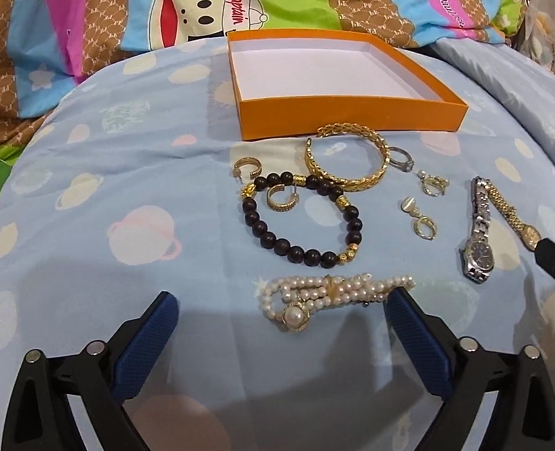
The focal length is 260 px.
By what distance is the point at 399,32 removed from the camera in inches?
13.41

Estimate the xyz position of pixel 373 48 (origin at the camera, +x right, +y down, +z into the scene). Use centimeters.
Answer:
(13.6, -25.1, 29.3)

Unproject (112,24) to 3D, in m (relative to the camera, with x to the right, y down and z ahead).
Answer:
(-0.319, -0.380, 0.312)

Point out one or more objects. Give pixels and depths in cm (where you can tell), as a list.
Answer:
- silver ring (401,159)
- pearl bracelet (323,298)
- gold bangle (346,164)
- silver watch (478,236): 13.1 cm
- gold watch (506,206): 14.5 cm
- dark bead bracelet (302,219)

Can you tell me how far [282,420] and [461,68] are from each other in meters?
0.54

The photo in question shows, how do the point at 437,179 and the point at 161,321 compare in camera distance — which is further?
the point at 437,179

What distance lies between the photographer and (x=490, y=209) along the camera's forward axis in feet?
0.48

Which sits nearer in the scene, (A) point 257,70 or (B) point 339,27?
(A) point 257,70

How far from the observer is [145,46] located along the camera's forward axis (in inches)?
13.45

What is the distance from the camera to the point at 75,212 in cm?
14.4

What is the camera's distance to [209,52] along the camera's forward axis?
0.924 ft

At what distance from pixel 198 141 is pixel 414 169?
15.8cm

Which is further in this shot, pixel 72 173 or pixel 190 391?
pixel 72 173

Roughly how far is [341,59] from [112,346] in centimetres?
35.5

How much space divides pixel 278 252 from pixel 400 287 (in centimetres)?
6.1

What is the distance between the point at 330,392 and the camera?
3.69 inches

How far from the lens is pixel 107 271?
123mm

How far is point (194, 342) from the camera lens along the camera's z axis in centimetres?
10.6
